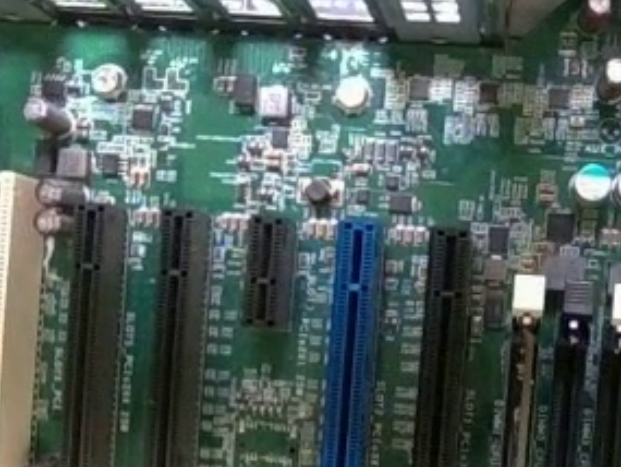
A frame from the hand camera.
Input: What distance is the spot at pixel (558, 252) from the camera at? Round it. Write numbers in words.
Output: Nineteen centimetres
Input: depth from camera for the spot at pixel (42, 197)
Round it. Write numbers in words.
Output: Twenty-one centimetres
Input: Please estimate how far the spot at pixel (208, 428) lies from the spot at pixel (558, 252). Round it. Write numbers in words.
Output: Nine centimetres
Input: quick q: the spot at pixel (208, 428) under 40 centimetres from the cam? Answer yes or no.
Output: Yes
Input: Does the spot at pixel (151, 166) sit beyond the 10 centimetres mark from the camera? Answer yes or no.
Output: Yes
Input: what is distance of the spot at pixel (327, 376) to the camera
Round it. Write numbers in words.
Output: Nineteen centimetres
